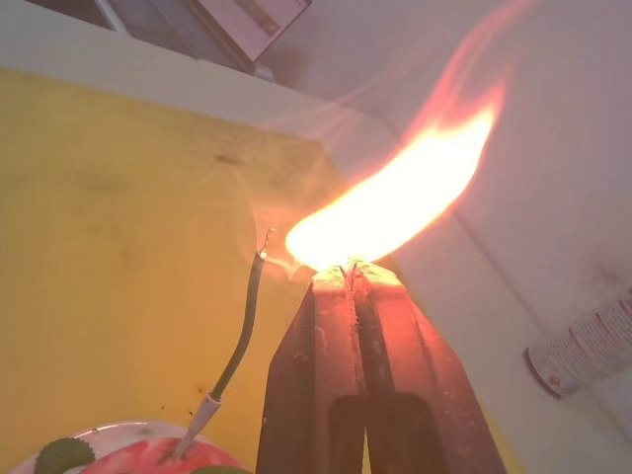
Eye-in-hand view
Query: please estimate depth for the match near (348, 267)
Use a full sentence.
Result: The camera sees the match near (348, 267) at a depth of 10.1 cm.
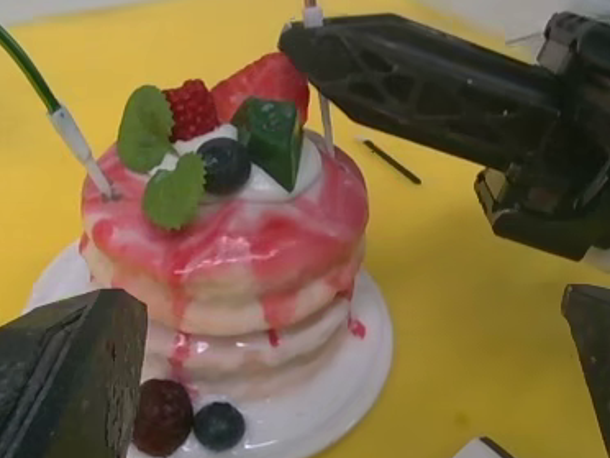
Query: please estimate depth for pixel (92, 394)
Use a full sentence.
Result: The camera sees pixel (92, 394) at a depth of 7.2 cm.
